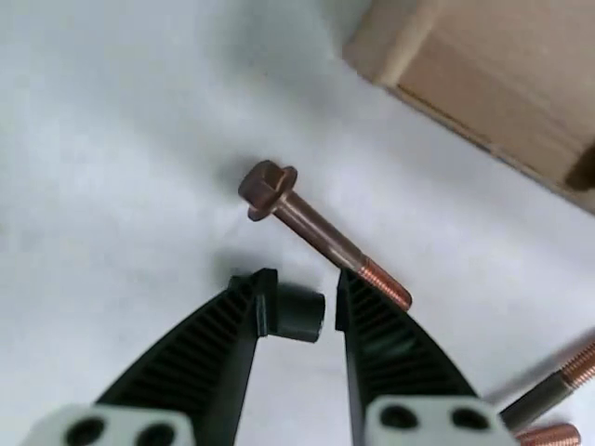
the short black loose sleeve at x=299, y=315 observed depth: 14.5cm
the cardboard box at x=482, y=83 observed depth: 12.5cm
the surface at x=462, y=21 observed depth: 11.9cm
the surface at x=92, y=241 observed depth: 15.0cm
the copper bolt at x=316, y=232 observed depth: 14.0cm
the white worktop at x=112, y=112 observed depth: 13.1cm
